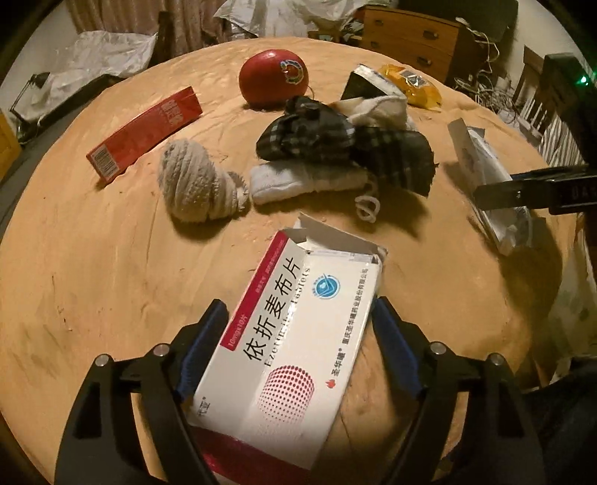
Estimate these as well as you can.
**Question:** The spot at 283,247 — depth? [inches]
**Answer:** 4.3 inches

**Question:** Could you estimate how far the spot at 275,335 is from the camera? [inches]
**Answer:** 3.8 inches

**Question:** The spot at 268,165 — depth? [inches]
**Answer:** 5.3 inches

**Question:** Give me the depth of the spot at 293,336. [inches]
**Answer:** 3.7 inches

**Question:** What distance is there between the spot at 275,335 and the spot at 283,247? [inches]
**Answer:** 1.7 inches

**Question:** Distance of the spot at 195,225 from the lens? [inches]
**Answer:** 5.1 inches

**Question:** The spot at 190,293 — depth? [inches]
**Answer:** 4.3 inches

